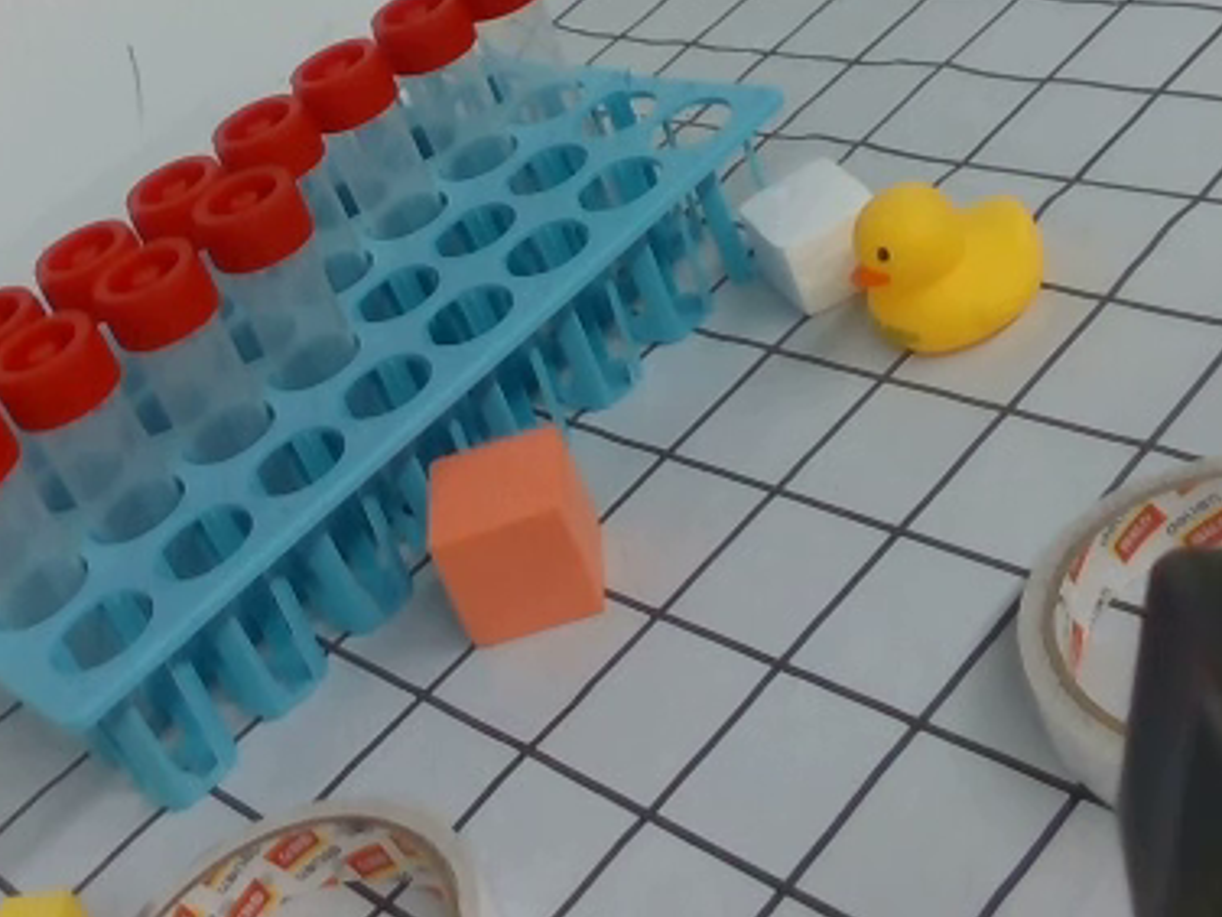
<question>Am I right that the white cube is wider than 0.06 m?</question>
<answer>No</answer>
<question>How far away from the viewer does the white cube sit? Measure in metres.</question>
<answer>~0.559 m</answer>
